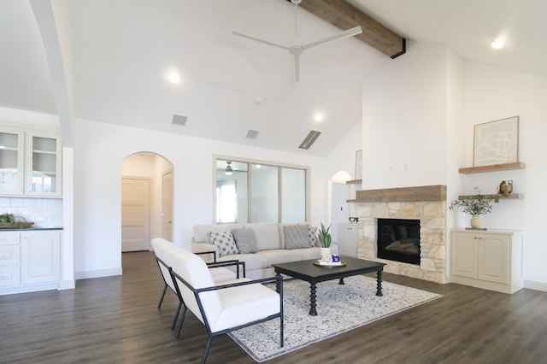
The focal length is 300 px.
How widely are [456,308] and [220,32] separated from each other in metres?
5.03

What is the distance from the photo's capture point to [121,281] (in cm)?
498

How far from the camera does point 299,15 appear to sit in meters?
4.58

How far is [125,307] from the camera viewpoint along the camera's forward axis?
12.2ft

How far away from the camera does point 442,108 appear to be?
16.7 feet

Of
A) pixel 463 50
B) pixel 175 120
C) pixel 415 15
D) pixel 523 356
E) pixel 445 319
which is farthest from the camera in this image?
pixel 175 120

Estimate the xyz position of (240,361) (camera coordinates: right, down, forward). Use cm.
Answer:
(-27, 147, 243)

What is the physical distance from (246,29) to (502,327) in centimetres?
505

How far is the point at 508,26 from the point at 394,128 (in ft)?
8.44

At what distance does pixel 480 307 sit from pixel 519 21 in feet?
11.0

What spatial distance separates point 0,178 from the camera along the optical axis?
4.45 metres

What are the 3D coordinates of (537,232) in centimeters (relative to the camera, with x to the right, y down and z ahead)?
(407, 78, 457)

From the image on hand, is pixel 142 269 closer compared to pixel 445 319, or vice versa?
pixel 445 319

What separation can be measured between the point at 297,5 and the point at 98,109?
12.3 feet

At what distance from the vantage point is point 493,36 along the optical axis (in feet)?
12.5

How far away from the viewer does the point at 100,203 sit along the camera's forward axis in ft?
17.7

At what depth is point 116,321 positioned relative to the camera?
3260mm

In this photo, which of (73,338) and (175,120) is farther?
(175,120)

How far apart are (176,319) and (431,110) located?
5132mm

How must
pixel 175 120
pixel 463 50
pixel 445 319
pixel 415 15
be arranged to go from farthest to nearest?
pixel 175 120
pixel 463 50
pixel 415 15
pixel 445 319

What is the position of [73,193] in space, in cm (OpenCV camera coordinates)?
(-334, 19, 496)

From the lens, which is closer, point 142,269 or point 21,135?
point 21,135

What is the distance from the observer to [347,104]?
280 inches
